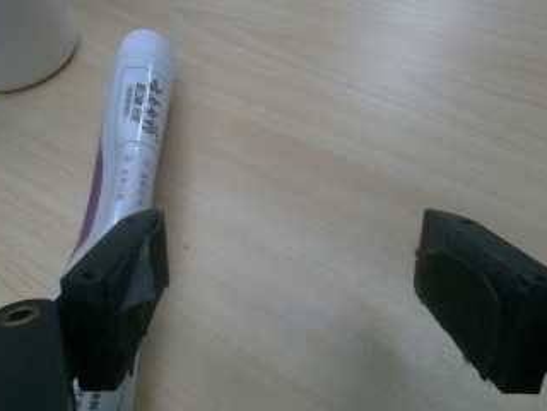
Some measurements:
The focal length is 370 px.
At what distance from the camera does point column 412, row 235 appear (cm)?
14.8 cm
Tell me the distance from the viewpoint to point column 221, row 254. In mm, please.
146 mm
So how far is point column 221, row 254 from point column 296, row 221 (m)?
0.033 m
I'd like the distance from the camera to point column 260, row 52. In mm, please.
207 mm
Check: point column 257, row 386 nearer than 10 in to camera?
yes
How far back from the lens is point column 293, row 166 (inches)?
6.6 in
